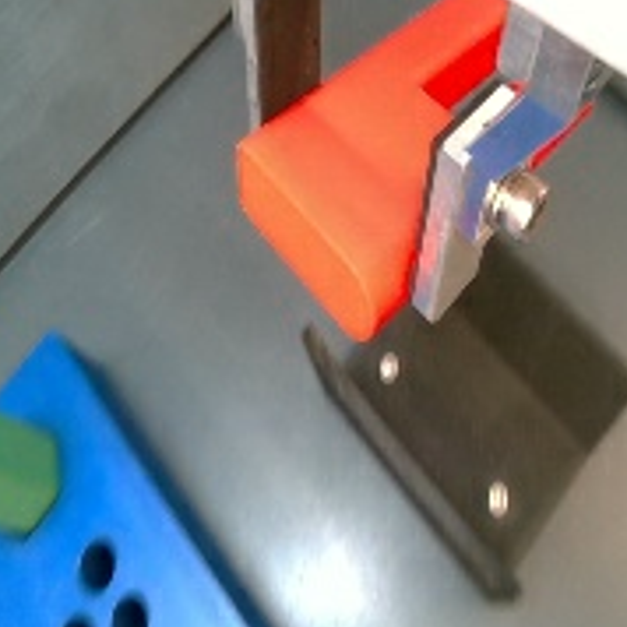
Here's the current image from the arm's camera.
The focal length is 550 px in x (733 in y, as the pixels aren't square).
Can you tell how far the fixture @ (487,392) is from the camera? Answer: 11.6 inches from the camera.
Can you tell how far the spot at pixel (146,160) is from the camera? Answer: 15.2 inches from the camera.
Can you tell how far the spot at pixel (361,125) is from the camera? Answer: 6.3 inches from the camera.
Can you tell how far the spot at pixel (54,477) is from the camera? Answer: 10.8 inches from the camera.
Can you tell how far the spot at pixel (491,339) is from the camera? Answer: 11.8 inches from the camera.
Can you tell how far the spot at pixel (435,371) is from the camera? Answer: 11.9 inches from the camera.
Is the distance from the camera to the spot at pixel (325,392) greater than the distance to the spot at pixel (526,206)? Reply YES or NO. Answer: YES
